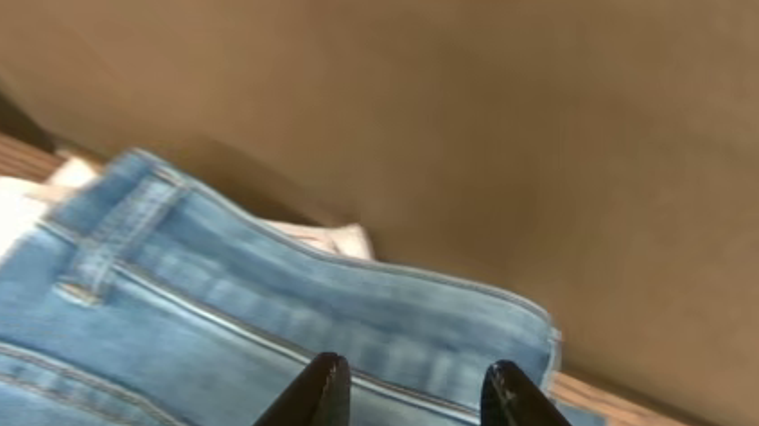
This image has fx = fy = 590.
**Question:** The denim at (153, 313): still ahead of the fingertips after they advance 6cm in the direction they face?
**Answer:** Yes

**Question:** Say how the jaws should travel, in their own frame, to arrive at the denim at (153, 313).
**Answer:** 8.5cm left, 4.9cm down, 7.7cm forward

